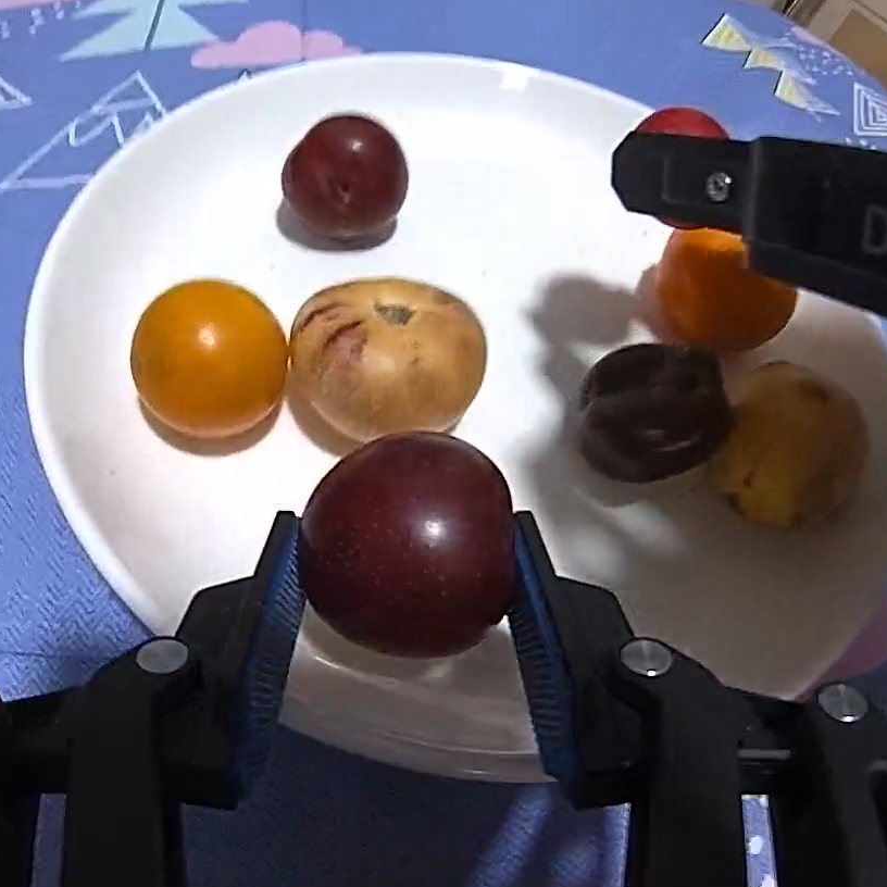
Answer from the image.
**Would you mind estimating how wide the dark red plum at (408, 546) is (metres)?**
I'd put it at 0.036 metres.

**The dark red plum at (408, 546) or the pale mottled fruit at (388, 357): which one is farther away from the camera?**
That would be the pale mottled fruit.

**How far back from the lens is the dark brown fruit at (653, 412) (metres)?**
It's roughly 0.150 metres from the lens.

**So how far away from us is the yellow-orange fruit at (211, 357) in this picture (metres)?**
0.141 metres.

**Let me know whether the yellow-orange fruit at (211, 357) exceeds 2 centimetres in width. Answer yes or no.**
Yes.

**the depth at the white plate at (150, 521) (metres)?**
Estimated at 0.131 metres.

